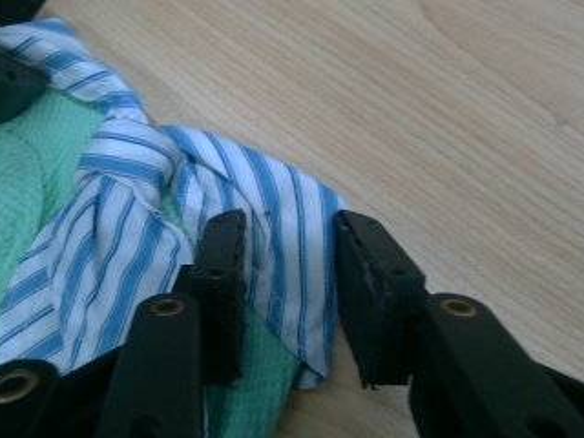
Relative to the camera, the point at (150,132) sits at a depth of 0.092 metres.
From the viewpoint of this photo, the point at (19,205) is 0.106 metres away.
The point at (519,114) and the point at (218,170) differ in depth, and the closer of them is the point at (218,170).
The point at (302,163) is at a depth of 0.120 metres.
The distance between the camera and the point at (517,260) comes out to 0.114 metres.
